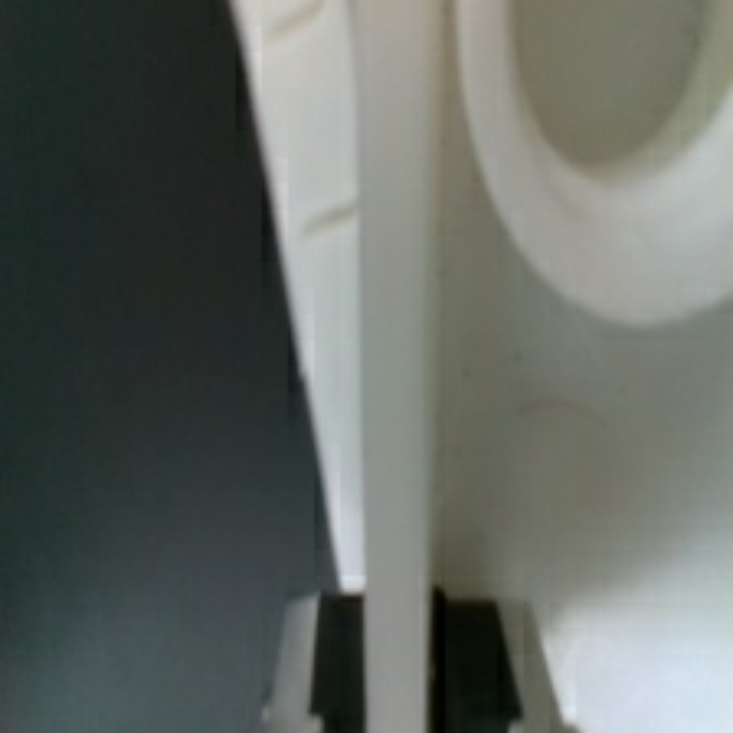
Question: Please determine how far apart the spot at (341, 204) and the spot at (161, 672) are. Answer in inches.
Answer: ~5.2 in

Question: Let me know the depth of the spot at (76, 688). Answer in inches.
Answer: ~7.8 in

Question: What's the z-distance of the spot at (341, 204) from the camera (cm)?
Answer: ~8.9 cm

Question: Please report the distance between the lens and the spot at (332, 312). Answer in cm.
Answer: ~9.4 cm

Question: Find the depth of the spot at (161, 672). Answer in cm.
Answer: ~17.6 cm

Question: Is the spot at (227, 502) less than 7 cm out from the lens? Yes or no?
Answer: no

